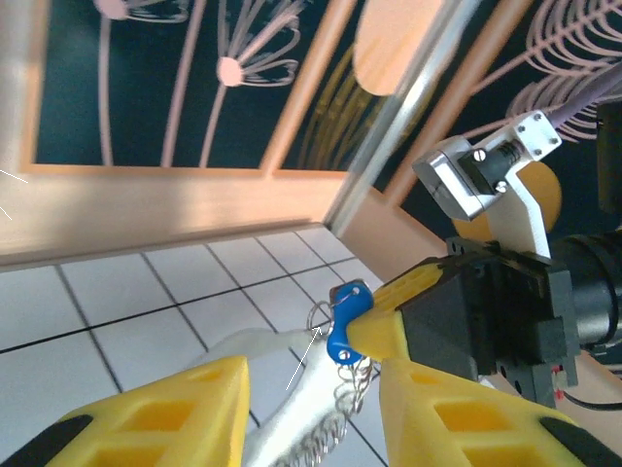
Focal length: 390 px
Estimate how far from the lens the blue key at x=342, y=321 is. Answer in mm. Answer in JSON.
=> {"result_mm": 221}
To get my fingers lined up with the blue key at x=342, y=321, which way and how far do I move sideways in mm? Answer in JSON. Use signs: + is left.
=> {"left_mm": -17}
